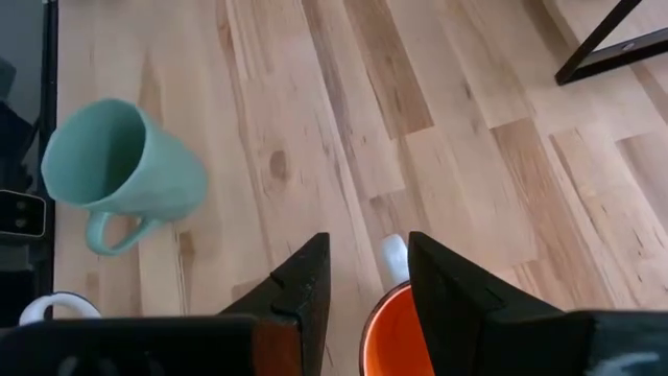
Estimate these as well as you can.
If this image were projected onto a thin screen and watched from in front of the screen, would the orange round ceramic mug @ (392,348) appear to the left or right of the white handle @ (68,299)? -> Right
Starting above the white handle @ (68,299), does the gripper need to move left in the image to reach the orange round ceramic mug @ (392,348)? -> No
